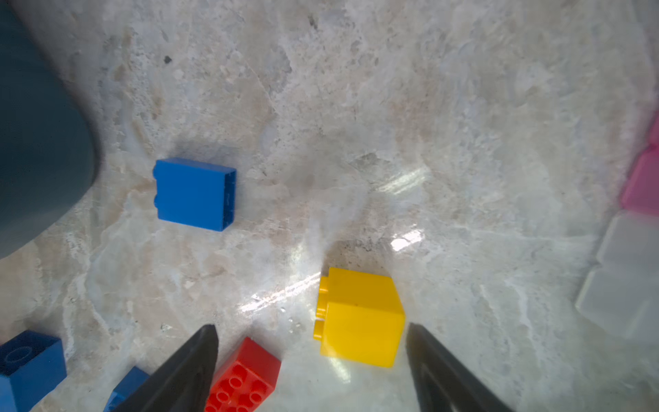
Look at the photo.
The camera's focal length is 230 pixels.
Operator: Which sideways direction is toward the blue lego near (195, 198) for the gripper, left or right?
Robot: left
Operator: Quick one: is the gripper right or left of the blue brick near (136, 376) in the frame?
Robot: right
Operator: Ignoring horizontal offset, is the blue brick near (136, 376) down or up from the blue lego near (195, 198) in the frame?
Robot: down
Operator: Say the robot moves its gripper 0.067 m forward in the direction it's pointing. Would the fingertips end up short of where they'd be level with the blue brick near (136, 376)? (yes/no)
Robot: No
